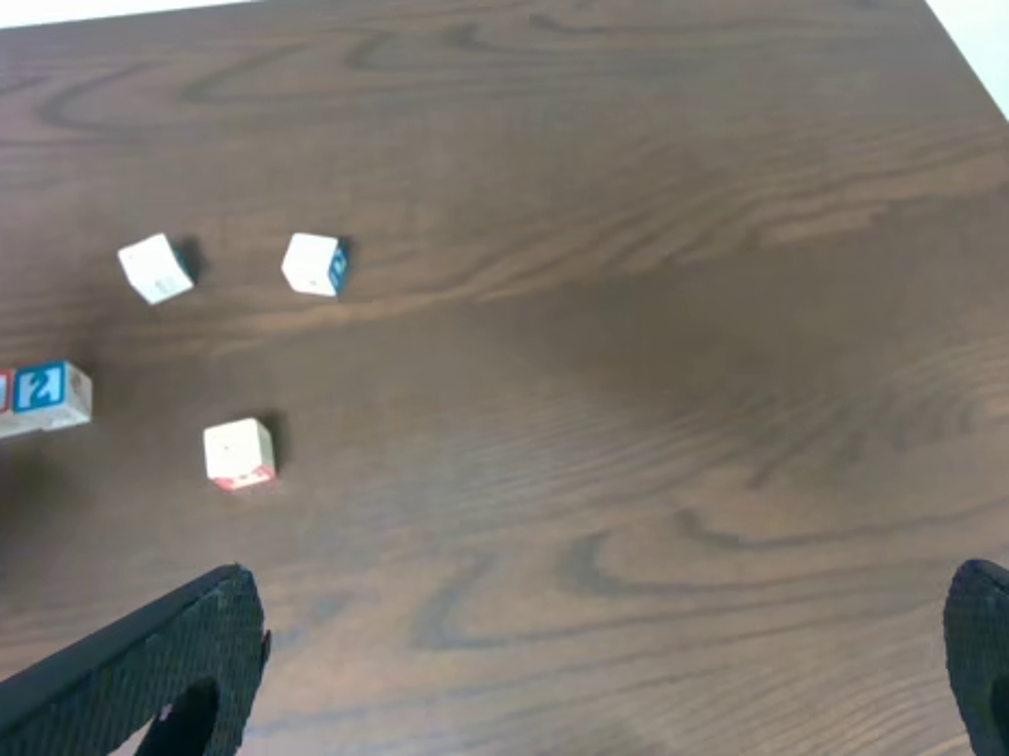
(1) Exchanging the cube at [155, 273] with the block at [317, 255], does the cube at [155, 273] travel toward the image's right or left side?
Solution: right
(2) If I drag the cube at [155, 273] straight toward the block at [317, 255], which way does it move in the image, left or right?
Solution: right
